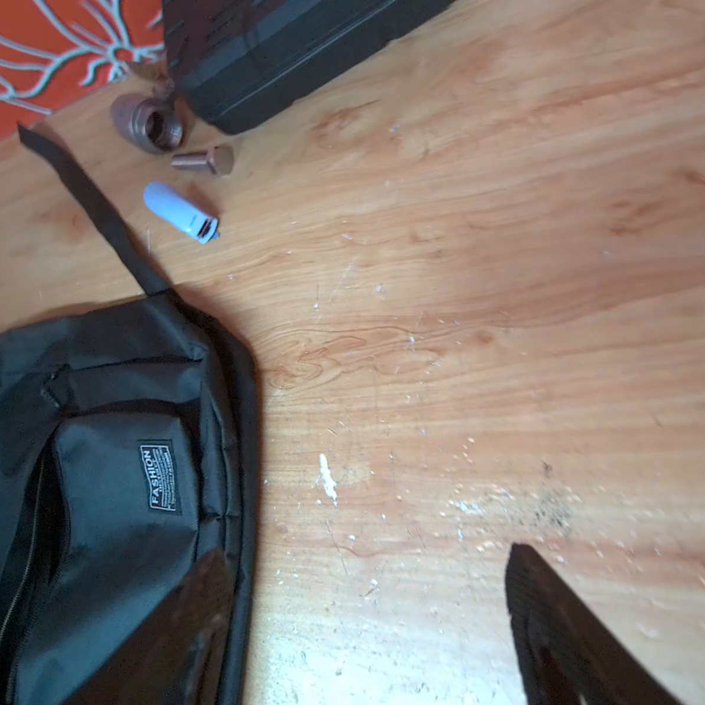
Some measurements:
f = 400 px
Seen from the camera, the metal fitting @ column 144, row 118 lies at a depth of 35 cm.
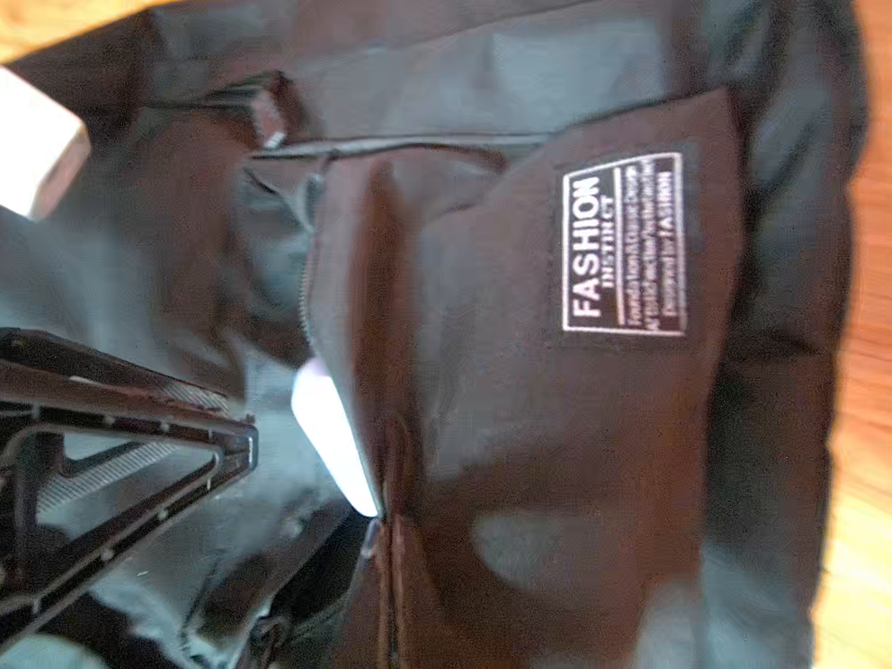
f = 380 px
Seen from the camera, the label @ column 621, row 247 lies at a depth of 10 cm.
